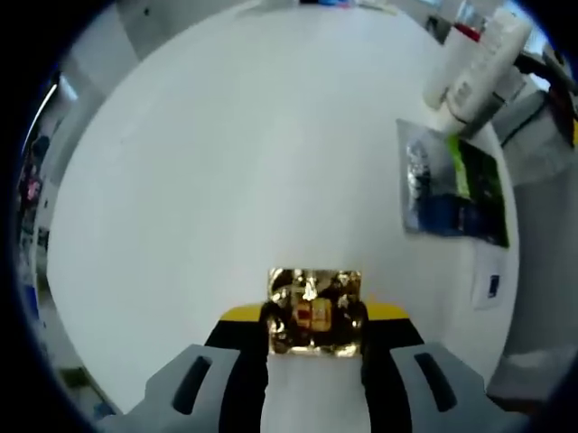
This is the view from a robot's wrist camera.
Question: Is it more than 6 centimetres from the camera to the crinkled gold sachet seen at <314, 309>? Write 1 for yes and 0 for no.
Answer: 1

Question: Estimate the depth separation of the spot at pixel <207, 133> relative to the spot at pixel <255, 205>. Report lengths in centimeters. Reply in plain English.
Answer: Subtracting the depth of the spot at pixel <255, 205> from that of the spot at pixel <207, 133> gives 2.3 centimetres.

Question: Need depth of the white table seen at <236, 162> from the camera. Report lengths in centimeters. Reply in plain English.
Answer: The camera is separated from the white table seen at <236, 162> by 15.3 centimetres.

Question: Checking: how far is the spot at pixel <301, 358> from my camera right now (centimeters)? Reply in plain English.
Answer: From the viewpoint of this photo, the spot at pixel <301, 358> is 11.3 centimetres away.

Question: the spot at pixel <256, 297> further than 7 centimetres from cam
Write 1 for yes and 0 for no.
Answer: 1

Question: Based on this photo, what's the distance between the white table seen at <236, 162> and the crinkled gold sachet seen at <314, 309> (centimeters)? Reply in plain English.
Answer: The 3D distance between the white table seen at <236, 162> and the crinkled gold sachet seen at <314, 309> comes to 13.4 centimetres.

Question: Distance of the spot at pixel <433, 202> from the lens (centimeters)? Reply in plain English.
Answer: Relative to the camera, the spot at pixel <433, 202> sits at a depth of 13.8 centimetres.

